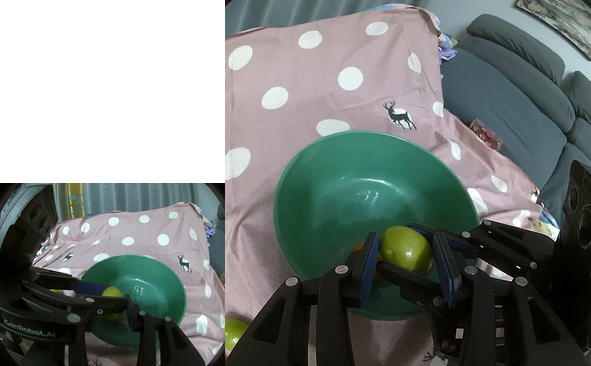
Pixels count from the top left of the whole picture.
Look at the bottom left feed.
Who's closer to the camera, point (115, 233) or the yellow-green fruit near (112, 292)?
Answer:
yellow-green fruit near (112, 292)
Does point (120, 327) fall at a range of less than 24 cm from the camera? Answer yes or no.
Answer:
Yes.
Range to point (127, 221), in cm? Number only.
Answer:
46.3
